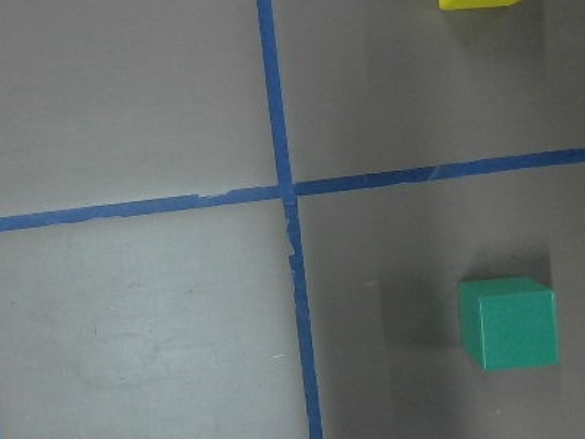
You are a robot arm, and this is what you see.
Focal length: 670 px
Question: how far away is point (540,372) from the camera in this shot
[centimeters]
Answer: 50.3 cm

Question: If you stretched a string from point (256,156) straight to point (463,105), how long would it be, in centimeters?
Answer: 14.9 cm

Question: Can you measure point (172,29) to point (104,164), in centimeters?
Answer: 10.6 cm

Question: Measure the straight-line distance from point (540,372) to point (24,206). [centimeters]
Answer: 39.4 cm

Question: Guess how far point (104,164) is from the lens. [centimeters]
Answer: 47.5 cm

